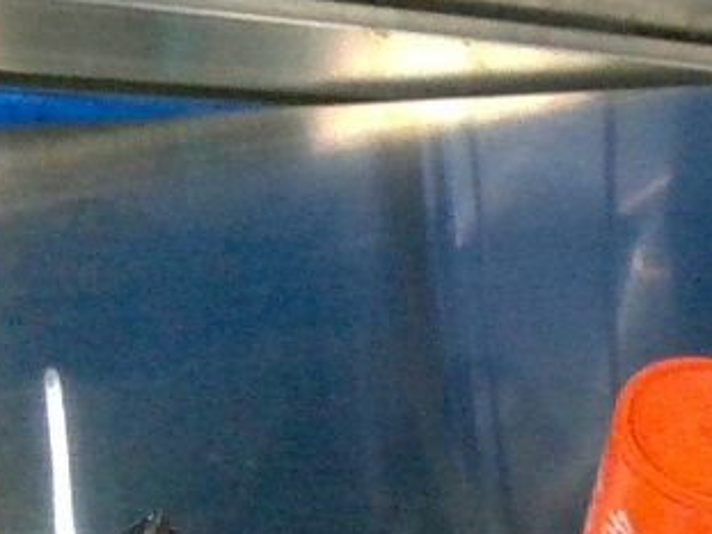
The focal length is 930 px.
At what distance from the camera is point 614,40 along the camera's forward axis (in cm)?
54.1

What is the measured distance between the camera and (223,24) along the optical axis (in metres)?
0.49

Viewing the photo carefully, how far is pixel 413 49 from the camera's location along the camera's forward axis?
0.51 meters

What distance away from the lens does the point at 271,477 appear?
307 mm

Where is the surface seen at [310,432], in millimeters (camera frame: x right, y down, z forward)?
(-16, 57, 322)

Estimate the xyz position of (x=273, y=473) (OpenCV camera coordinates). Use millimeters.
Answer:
(-27, 68, 308)

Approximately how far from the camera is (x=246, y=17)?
0.49 metres

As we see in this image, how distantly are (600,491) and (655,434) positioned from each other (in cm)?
2.7

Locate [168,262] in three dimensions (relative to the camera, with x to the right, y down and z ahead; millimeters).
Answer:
(-77, -1, 404)

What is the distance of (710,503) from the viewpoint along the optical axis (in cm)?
19.1

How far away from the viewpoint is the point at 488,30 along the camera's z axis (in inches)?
20.62

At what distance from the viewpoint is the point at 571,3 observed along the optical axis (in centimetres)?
54.6

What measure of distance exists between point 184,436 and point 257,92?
24.2 centimetres

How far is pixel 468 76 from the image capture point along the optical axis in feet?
1.71

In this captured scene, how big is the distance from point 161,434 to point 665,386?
0.18 meters
